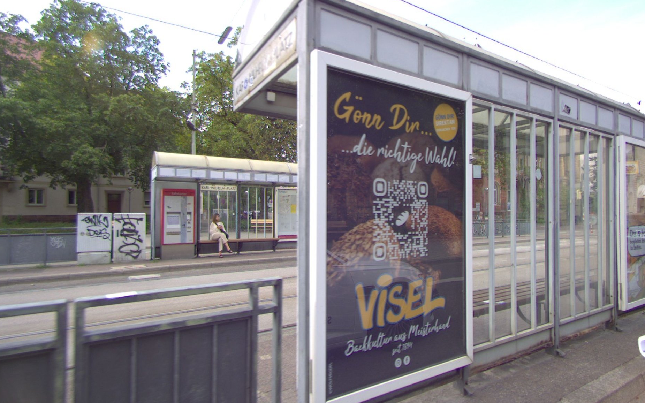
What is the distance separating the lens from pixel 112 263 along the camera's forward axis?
8087 mm

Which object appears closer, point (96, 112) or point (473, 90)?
point (473, 90)

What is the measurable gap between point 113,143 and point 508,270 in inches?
891

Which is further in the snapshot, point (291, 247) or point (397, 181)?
point (291, 247)

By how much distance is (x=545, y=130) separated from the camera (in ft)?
10.4

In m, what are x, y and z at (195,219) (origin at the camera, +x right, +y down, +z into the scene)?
(-3.96, 0.54, 10.75)

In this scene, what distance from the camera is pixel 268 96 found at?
3.17 meters

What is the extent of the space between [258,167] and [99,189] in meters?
32.6

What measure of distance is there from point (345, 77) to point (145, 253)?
33.3 ft

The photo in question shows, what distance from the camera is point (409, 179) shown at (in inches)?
88.1

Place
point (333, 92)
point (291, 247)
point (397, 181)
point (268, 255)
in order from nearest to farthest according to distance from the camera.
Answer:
point (333, 92)
point (397, 181)
point (268, 255)
point (291, 247)

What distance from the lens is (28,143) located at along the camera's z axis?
767 inches

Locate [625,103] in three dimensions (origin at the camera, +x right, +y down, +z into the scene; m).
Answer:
(3.94, -1.23, 4.45)

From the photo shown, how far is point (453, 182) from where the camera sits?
7.95 feet

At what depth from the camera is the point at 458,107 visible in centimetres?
239

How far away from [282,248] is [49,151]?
14.9 meters

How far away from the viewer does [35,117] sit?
55.0ft

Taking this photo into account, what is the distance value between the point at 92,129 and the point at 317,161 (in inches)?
828

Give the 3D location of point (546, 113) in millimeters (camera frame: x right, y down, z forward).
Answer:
(2023, -763, 3101)

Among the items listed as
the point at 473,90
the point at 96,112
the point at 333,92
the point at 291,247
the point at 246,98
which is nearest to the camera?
the point at 333,92

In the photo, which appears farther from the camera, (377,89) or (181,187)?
(181,187)

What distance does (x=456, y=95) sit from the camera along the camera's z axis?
2.36 meters

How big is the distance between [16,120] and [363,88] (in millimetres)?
21679
